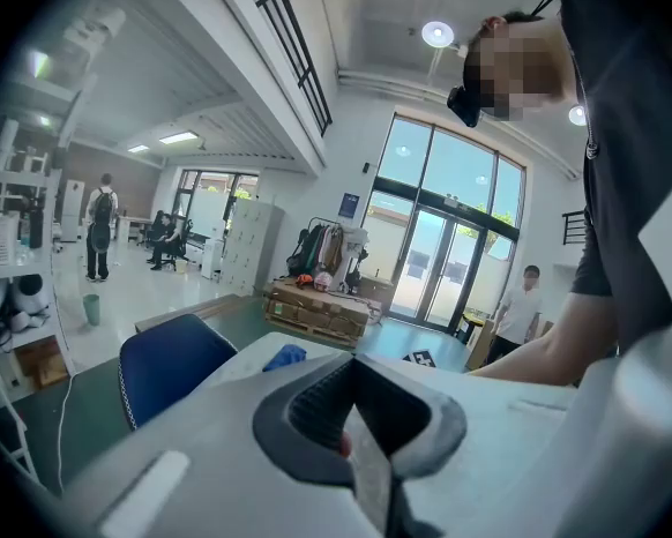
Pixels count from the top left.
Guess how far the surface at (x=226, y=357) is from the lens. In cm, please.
~54.2 cm
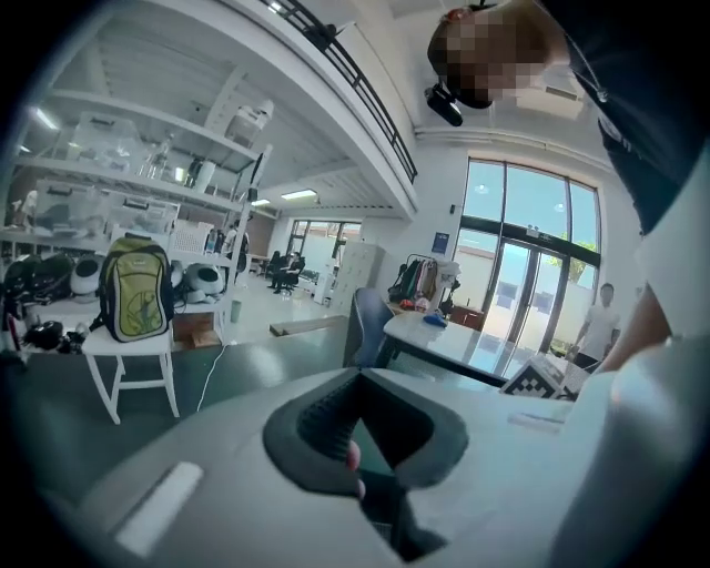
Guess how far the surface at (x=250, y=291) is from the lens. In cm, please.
~374.7 cm
